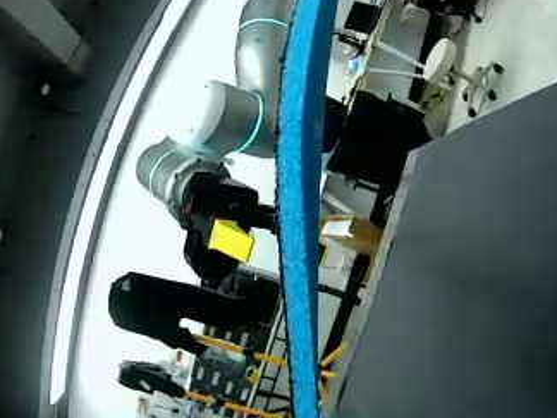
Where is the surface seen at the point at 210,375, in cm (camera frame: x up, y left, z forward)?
(-129.0, 56.2, 262.0)

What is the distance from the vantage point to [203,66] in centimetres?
327.4

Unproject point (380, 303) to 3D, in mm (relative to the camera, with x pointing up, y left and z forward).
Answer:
(-219, -241, 810)

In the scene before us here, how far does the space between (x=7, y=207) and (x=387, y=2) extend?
383.3cm

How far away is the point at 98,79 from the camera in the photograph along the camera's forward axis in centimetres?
285.9

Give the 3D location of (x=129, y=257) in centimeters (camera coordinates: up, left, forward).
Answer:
(-38.7, 136.8, 312.6)

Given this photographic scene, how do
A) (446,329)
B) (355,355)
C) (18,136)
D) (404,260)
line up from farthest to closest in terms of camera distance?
(18,136), (355,355), (404,260), (446,329)

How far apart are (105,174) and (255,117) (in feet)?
9.23

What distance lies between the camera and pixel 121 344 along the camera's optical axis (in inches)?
120.19

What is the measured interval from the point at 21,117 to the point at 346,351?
3169 millimetres

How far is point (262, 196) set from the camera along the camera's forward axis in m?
3.18

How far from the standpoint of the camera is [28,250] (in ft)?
8.87

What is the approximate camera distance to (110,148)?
9.514ft

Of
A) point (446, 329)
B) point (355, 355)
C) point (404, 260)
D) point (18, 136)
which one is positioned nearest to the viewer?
point (446, 329)

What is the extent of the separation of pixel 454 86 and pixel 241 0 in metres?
2.23

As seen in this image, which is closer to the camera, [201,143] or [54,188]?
[201,143]

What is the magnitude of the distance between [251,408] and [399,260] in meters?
2.33

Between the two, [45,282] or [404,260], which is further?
[45,282]

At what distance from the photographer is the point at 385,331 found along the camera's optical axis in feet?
2.39

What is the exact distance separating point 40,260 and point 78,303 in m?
0.59

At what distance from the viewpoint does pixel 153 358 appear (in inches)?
120.02

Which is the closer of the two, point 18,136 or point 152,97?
point 18,136

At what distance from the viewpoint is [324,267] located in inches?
126.94
